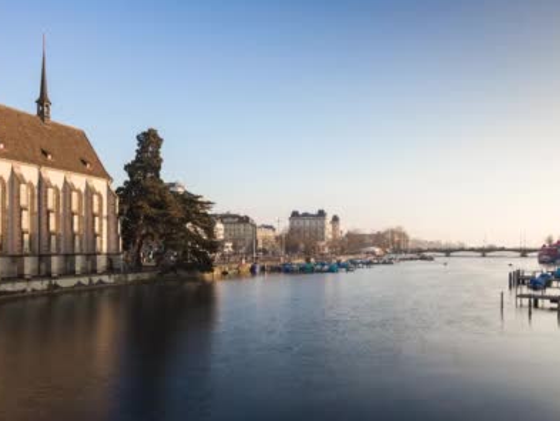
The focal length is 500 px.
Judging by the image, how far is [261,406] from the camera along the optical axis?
20973 mm

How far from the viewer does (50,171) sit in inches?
2657

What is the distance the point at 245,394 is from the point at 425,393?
8238 mm

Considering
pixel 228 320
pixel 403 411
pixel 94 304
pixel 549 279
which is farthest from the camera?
pixel 549 279

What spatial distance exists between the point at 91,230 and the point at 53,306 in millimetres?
25103

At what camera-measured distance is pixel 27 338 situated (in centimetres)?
3371

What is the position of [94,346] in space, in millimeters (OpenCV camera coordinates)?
(-11647, 8547, 32026)

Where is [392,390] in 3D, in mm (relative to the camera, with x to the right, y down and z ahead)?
(5318, 8452, 23247)

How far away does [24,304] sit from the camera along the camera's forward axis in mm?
50870

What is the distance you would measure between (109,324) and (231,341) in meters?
11.7

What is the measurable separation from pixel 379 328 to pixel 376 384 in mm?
17070

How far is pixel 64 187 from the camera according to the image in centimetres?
6997

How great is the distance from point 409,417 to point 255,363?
11.3 meters

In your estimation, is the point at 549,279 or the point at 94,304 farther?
the point at 549,279

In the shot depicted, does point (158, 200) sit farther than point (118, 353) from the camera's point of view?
Yes

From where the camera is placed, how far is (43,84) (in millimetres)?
74746

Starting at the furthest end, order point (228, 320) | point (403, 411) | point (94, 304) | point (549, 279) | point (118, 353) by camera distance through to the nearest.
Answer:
point (549, 279) → point (94, 304) → point (228, 320) → point (118, 353) → point (403, 411)

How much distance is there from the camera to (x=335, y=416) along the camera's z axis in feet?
64.6

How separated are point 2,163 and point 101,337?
1365 inches

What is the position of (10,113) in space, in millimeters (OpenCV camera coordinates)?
(-35329, -12745, 67216)

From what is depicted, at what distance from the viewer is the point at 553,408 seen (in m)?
20.5

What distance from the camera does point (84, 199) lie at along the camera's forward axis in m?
73.4

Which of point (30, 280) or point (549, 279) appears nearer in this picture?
point (30, 280)
